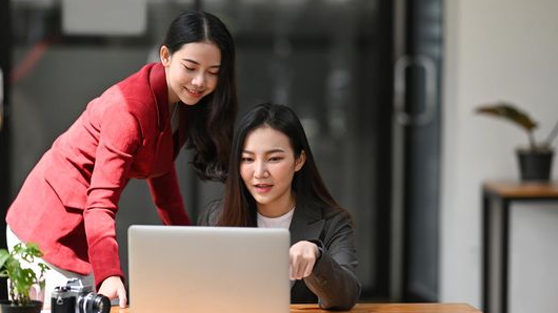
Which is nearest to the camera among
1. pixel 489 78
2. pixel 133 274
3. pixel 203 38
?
pixel 133 274

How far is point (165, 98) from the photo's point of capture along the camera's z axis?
179 inches

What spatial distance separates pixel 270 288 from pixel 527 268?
526 cm

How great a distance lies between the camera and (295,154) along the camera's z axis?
14.5 ft

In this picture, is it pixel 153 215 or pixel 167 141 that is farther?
pixel 153 215

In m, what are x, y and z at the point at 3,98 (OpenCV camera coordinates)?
(-1.35, -0.29, 8.69)

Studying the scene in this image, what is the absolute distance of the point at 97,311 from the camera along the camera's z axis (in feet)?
12.2

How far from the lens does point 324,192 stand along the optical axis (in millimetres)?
4528

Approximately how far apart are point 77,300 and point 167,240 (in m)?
0.33

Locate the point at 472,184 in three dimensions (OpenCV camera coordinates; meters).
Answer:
(0.94, 0.14, 8.60)

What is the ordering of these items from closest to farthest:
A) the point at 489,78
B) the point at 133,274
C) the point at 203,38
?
the point at 133,274
the point at 203,38
the point at 489,78

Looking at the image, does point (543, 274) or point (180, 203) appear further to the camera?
point (543, 274)

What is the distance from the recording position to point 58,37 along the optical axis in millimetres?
8831

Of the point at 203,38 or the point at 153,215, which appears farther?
the point at 153,215

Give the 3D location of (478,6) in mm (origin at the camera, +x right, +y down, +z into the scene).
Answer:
(959, -721, 8504)

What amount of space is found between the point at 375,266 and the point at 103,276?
5.57m

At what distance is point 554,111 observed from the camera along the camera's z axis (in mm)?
8590

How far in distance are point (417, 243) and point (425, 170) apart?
0.45m

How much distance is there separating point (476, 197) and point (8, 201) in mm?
2298

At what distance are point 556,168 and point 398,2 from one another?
131cm

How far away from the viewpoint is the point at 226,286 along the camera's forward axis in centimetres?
356

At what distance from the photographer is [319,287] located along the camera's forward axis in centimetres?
395

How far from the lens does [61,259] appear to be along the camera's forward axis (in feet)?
14.8
